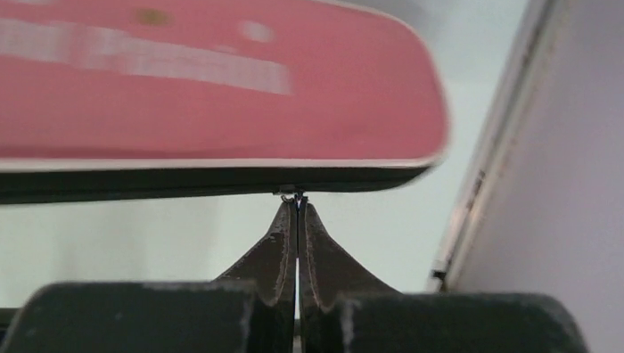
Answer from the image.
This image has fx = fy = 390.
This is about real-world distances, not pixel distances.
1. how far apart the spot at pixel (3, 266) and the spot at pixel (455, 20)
Just about 33.3 centimetres.
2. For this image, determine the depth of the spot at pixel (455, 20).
Depth: 22.7 centimetres.
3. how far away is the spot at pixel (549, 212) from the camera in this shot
Estimated at 26.7 centimetres.
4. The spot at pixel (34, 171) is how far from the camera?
Estimated at 10.4 centimetres.
